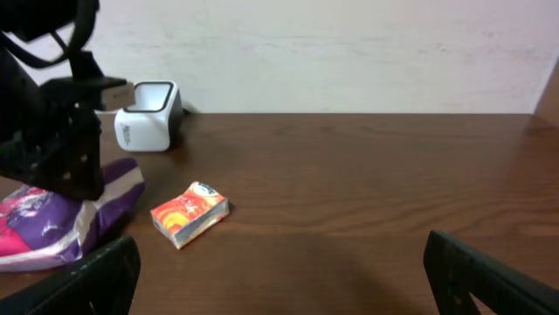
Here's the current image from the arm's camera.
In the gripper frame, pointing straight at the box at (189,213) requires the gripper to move down.
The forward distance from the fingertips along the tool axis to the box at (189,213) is 0.177 metres.
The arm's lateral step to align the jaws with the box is 0.095 metres to the left.
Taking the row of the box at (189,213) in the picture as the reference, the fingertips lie below it.
